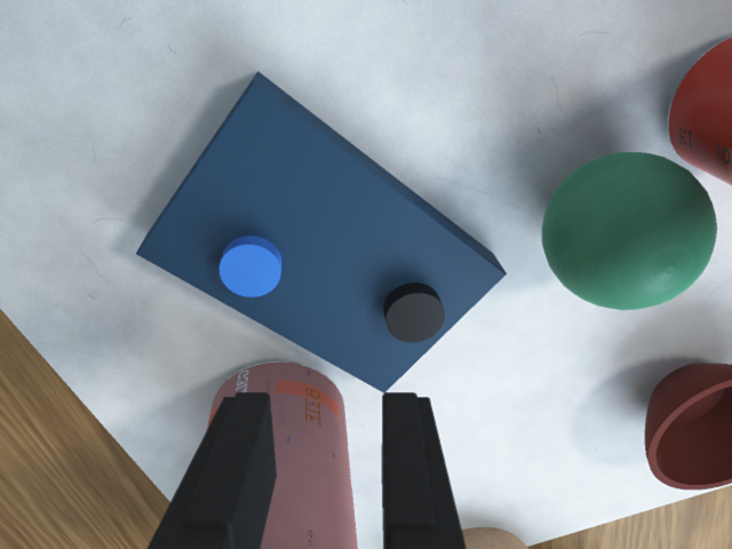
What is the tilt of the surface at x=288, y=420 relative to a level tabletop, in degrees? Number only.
90
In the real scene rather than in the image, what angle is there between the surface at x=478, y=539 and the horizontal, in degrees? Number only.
75
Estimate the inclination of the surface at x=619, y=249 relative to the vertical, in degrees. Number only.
54
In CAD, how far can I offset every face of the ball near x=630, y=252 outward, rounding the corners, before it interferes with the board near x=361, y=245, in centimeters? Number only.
1.7
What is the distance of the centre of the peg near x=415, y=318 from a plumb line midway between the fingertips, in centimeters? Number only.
5.1
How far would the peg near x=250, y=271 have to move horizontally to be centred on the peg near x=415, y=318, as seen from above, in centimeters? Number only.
6.9
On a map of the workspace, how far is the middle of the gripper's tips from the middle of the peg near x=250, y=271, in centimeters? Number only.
2.7
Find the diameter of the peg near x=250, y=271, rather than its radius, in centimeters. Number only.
2.3
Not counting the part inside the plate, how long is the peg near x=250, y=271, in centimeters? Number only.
0.8
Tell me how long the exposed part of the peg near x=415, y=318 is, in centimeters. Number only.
0.8
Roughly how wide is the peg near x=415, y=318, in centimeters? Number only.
2.5
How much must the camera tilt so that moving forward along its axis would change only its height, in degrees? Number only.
31
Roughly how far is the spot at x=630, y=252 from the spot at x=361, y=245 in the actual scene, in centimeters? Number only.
9.5
